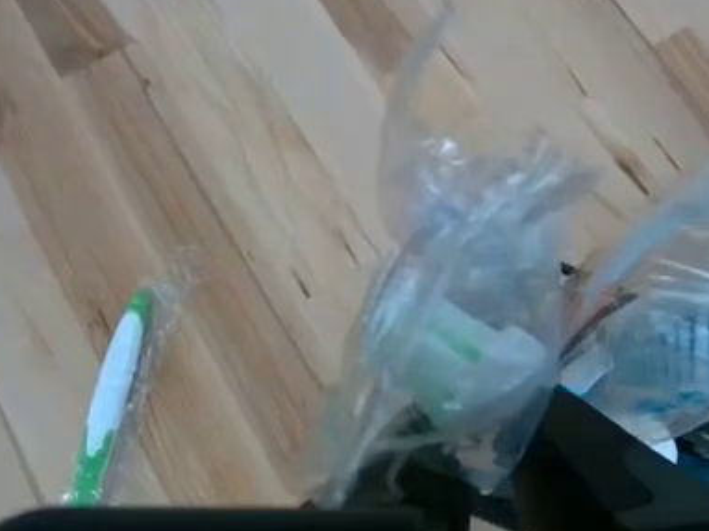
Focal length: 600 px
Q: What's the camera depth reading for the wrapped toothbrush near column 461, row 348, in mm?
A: Roughly 81 mm
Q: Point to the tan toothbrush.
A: Not in frame
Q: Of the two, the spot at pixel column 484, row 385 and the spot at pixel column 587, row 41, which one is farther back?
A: The spot at pixel column 587, row 41
